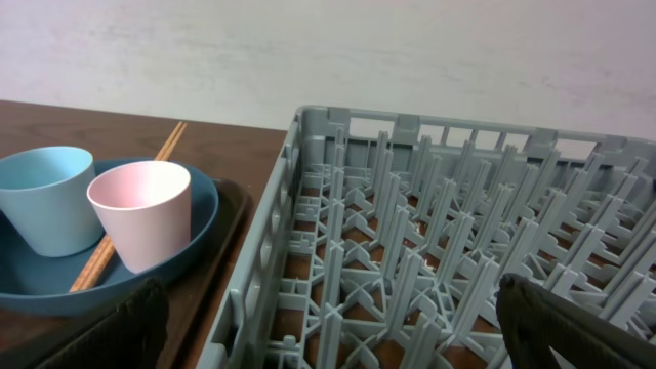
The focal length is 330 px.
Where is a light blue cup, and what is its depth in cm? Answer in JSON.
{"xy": [46, 173], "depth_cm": 30.3}
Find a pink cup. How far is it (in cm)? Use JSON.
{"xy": [139, 194], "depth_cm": 30.4}
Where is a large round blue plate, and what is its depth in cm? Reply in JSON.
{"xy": [37, 277], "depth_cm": 28.6}
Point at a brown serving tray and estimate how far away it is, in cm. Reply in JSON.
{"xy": [24, 327], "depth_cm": 25.1}
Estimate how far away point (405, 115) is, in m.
0.414
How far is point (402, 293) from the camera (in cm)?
24.3
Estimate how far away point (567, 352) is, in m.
0.064
